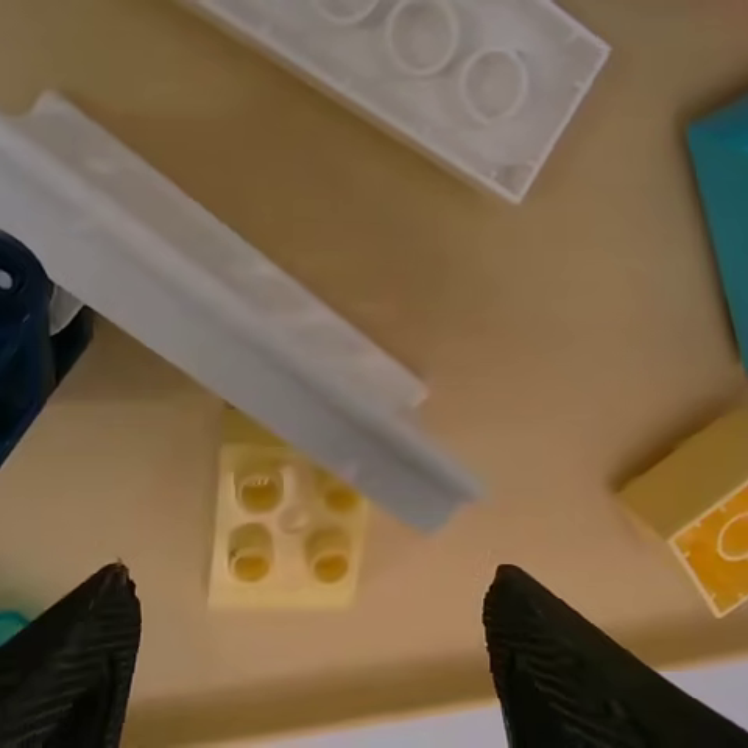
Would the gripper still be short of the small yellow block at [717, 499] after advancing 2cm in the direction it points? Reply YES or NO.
YES
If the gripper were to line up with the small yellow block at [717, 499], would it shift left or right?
right
